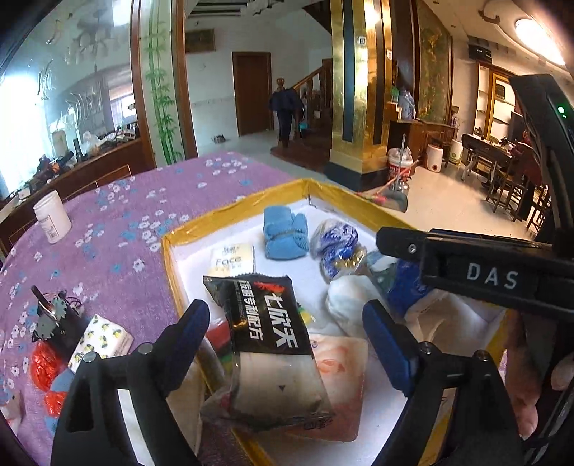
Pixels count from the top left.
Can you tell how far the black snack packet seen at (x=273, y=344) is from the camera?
About 4.2 inches.
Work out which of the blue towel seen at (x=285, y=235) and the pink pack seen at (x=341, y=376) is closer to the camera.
The pink pack.
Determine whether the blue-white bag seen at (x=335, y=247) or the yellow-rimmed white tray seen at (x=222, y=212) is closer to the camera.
The blue-white bag.
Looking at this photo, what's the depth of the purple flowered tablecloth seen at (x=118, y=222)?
About 14.0 inches.
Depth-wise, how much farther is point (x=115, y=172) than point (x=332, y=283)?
About 26.1 inches.
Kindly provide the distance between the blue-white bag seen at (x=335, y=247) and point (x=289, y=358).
About 5.5 inches.
